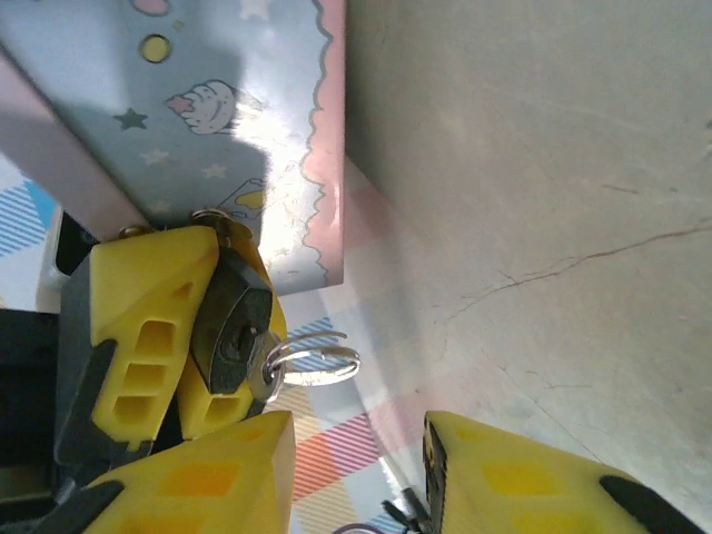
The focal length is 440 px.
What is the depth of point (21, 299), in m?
0.626
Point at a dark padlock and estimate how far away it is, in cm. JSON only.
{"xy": [236, 308], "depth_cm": 11.2}
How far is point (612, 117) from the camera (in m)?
0.067
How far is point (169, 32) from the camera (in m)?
0.082
